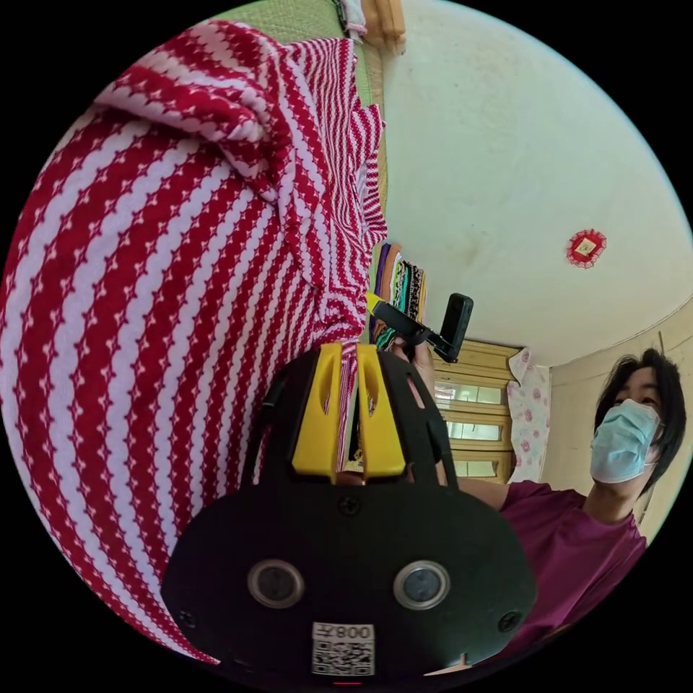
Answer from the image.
What's the distance to the point at column 402, row 216 from the camera position?
A: 102.8 cm
B: 41.6 cm
C: 161.5 cm
D: 65.4 cm
A
Work out whether the point at column 420, row 175 or the point at column 450, row 286 is the more distant one.
A: the point at column 420, row 175
B: the point at column 450, row 286
B
Tell me the distance from the viewpoint to the point at column 521, row 268.
A: 108.2 cm
B: 55.6 cm
C: 28.6 cm
A
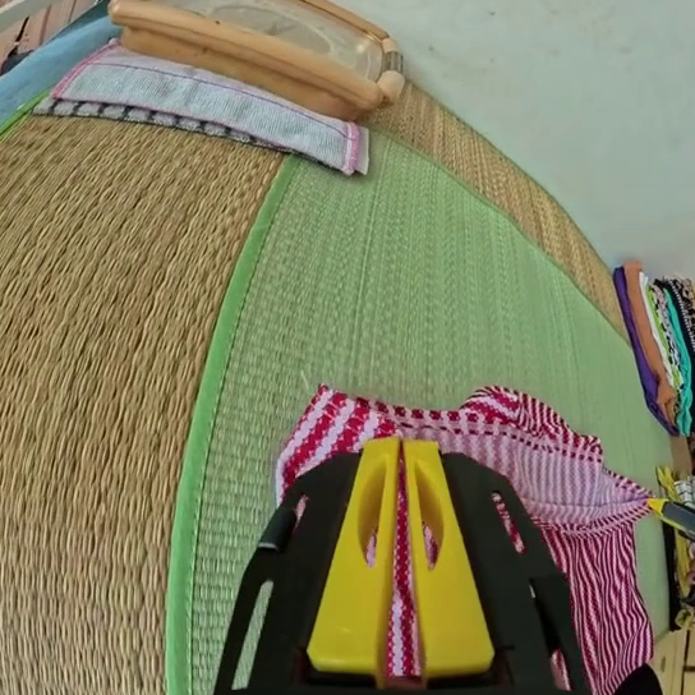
What's the distance to the point at column 275, row 207 from the camera position?
A: 83.2 cm
B: 41.3 cm
B
Work out whether the point at column 680, row 566 or the point at column 542, row 446 is the more distant one.
A: the point at column 680, row 566
B: the point at column 542, row 446
A
Tell me the distance from the viewpoint to the point at column 313, row 253.
A: 22.9 cm
B: 41.4 cm
C: 74.8 cm
B
